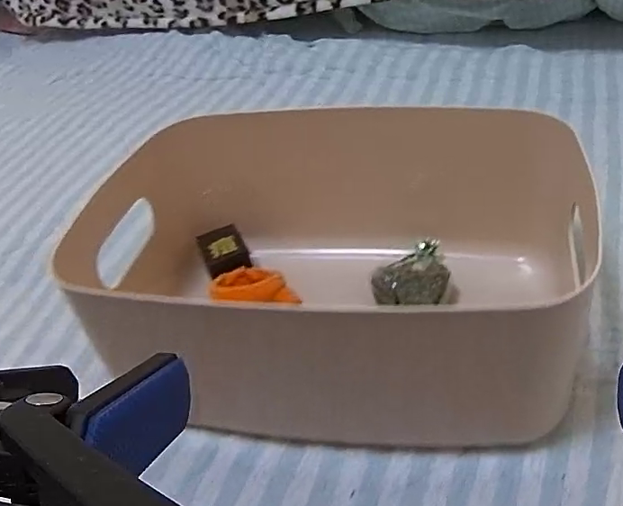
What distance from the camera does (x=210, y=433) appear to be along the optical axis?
1.298ft

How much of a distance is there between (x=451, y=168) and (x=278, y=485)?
0.798 ft

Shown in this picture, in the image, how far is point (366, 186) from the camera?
48.4cm

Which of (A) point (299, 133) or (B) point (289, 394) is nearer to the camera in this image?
(B) point (289, 394)

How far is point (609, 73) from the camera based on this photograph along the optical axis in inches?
26.53

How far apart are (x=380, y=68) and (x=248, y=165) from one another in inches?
12.86

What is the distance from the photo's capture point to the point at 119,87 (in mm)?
807

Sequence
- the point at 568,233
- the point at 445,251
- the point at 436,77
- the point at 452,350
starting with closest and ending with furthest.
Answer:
1. the point at 452,350
2. the point at 568,233
3. the point at 445,251
4. the point at 436,77

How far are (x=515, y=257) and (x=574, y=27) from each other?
490mm

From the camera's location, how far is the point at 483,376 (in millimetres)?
307

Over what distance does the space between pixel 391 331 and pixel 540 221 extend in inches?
8.03

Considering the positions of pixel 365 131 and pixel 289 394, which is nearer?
pixel 289 394

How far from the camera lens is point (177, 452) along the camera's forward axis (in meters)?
0.39

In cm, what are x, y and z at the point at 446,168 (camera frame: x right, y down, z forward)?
(9.4, -5.9, 46.1)

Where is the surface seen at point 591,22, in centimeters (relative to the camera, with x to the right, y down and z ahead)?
(37.0, -30.9, 80.9)

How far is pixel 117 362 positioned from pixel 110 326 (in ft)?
0.11

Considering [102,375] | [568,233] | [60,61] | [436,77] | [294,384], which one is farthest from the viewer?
[60,61]

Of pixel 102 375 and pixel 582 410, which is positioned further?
pixel 102 375

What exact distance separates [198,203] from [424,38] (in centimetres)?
45.1

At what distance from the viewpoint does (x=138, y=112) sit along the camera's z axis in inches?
29.11

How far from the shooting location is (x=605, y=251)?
0.46m

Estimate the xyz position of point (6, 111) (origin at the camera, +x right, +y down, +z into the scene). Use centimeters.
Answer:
(-40.1, -17.4, 79.8)

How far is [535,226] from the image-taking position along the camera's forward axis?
45.4 cm
